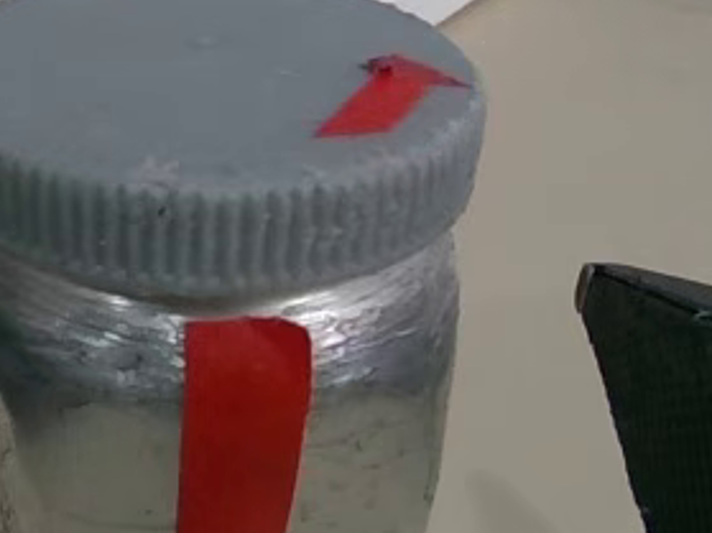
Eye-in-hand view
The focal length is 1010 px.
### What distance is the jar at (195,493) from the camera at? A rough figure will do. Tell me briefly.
The scene depth at the jar at (195,493) is 75 millimetres.

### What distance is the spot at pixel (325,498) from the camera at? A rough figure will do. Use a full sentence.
The scene depth at the spot at pixel (325,498) is 81 millimetres.

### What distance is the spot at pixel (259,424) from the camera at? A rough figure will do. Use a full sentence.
The scene depth at the spot at pixel (259,424) is 74 millimetres.

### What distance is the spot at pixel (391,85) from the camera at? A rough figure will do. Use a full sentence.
The scene depth at the spot at pixel (391,85) is 74 millimetres.

